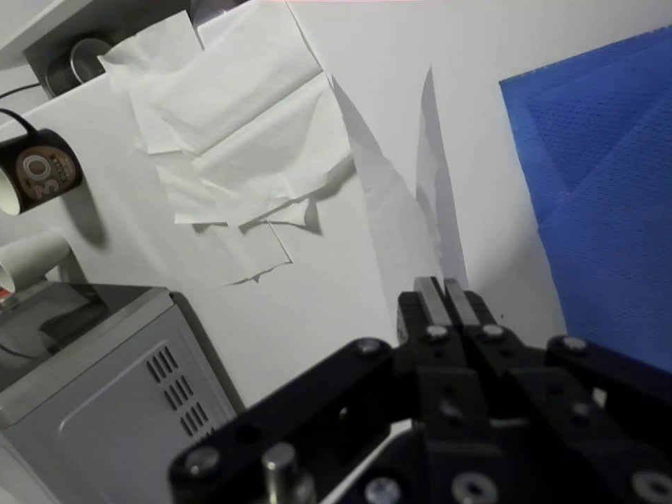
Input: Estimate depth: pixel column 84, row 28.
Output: 0.706 meters
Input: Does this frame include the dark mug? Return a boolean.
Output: true
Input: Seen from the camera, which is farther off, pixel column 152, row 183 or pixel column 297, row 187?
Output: pixel column 152, row 183
